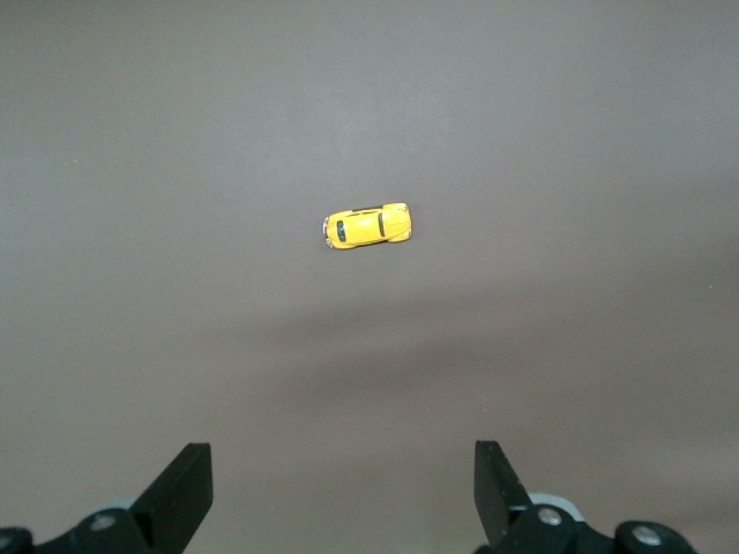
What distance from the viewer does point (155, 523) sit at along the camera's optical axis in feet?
0.373

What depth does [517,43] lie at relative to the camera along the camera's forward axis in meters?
0.481

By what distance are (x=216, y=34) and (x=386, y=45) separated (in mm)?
187

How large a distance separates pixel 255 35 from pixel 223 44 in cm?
3.7

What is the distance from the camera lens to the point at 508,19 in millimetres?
480

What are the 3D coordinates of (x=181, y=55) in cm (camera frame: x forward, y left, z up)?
(48.9, 21.1, 24.9)

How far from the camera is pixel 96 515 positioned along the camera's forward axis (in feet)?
0.342

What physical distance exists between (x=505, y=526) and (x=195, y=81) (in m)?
0.526

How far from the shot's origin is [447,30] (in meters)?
0.483

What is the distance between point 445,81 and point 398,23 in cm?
8.0

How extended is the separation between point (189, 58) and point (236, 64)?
0.168 ft

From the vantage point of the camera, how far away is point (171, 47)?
1.601 ft

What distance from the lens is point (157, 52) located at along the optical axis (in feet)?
1.602

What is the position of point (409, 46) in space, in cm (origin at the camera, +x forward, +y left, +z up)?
(48.6, -4.0, 25.7)

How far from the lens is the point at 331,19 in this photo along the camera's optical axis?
19.15 inches

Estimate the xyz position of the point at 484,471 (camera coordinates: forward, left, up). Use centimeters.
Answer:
(13.3, -3.3, -5.7)

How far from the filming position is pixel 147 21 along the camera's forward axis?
1.597ft
